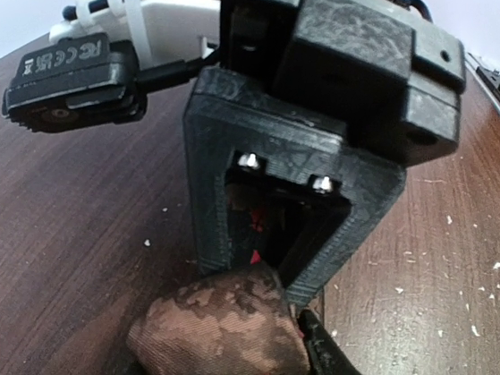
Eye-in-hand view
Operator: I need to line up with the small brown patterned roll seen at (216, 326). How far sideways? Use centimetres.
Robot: left by 0.5 centimeters
